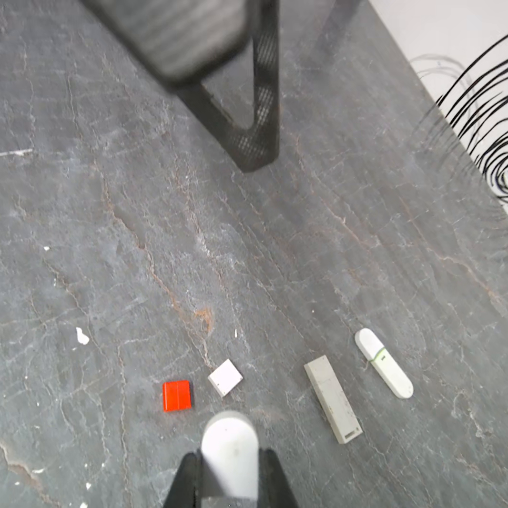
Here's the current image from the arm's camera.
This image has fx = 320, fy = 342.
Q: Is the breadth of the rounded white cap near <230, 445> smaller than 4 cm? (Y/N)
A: Y
